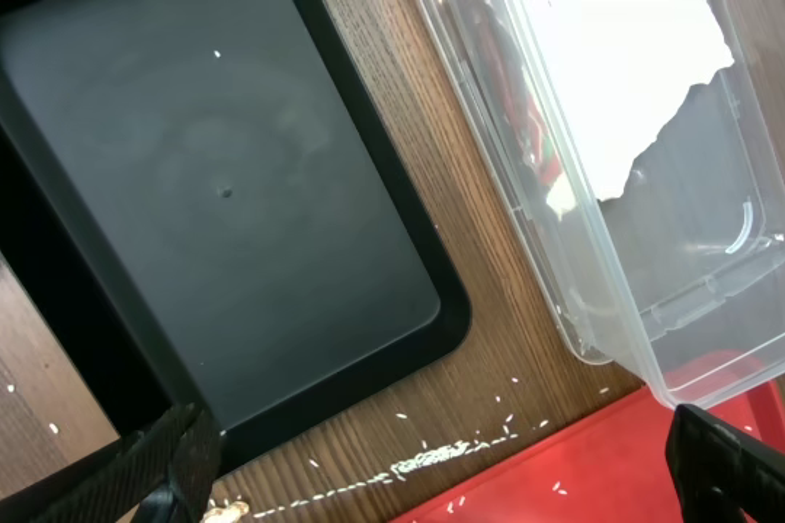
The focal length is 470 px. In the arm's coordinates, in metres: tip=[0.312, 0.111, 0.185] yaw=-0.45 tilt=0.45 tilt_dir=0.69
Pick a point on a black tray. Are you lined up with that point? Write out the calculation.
Black tray: pixel (224, 218)
Going straight down, the gripper lands at: (375, 301)
Gap right in the image ≈ -0.086 m
Gap up in the image ≈ 0.049 m
Image right, in the arm's axes = (cos(yaw), sin(yaw)) = (cos(-0.45), sin(-0.45)) = (0.900, -0.435)
Image up, in the arm's axes = (-sin(yaw), cos(yaw)) = (0.435, 0.900)
Move = gap right × image right + gap up × image up = -0.086 × (0.900, -0.435) + 0.049 × (0.435, 0.900) = (-0.056, 0.082) m
New position = tip + move = (0.312, 0.111) + (-0.056, 0.082) = (0.256, 0.193) m
Distance to move = √((-0.056)² + 0.082²) = 0.099 m
Lined up (within 0.02 m)? 0.099 ≥ 0.02, so no
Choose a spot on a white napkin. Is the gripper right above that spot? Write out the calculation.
White napkin: pixel (617, 73)
Going straight down, the gripper lands at: (375, 301)
Gap right in the image ≈ 0.142 m
Gap up in the image ≈ 0.140 m
Image right, in the arm's axes = (cos(yaw), sin(yaw)) = (cos(-0.45), sin(-0.45)) = (0.900, -0.435)
Image up, in the arm's axes = (-sin(yaw), cos(yaw)) = (0.435, 0.900)
Move = gap right × image right + gap up × image up = 0.142 × (0.900, -0.435) + 0.140 × (0.435, 0.900) = (0.189, 0.064) m
New position = tip + move = (0.312, 0.111) + (0.189, 0.064) = (0.501, 0.175) m
Distance to move = √(0.189² + 0.064²) = 0.200 m
Lined up (within 0.02 m)? 0.200 ≥ 0.02, so no
